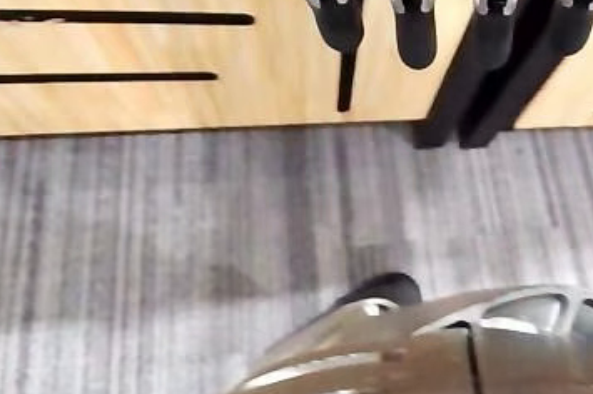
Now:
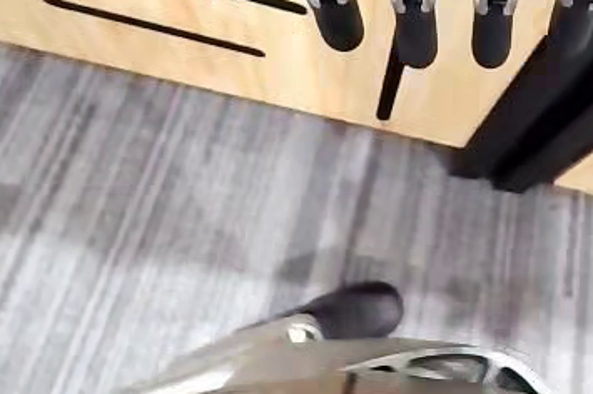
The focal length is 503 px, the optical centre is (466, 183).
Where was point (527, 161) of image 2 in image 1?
[485, 115]
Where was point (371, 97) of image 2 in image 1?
[330, 93]
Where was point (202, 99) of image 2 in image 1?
[152, 142]
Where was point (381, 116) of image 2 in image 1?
[342, 108]
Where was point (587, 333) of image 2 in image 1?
[581, 252]
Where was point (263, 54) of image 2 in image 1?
[214, 76]
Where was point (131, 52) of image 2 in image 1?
[71, 112]
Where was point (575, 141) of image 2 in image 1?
[530, 78]
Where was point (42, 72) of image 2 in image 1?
out of view
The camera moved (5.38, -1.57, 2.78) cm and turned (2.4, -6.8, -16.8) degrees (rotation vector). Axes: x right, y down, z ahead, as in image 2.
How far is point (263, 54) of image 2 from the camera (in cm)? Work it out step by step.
Same point in image 1: (214, 76)
Lens distortion: small
Corrected for the turn = (214, 76) rotated by (-2.4, 6.8, 16.8) degrees = (322, 46)
Shift in x = 322 - 263 = 59 px
Pixels from centre = 322 - 466 = -144 px
Depth = (focal length · move right - pixels from centre · move ahead) / shift = (503 · 5.38 - (-144) · 2.78) / 59 = (2706.14 - (-400.32)) / 59 = 3106.46 / 59 = 52.7 cm
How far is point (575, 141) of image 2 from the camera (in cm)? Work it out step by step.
Same point in image 1: (530, 78)
Lens distortion: small
Corrected for the turn = (530, 78) rotated by (-2.4, 6.8, 16.8) degrees = (616, 129)
Shift in x = 616 - 575 = 41 px
Pixels from centre = 616 - 466 = 150 px
Depth = (focal length · move right - pixels from centre · move ahead) / shift = (503 · 5.38 - 150 · 2.78) / 41 = (2706.14 - 417) / 41 = 2289.14 / 41 = 55.8 cm
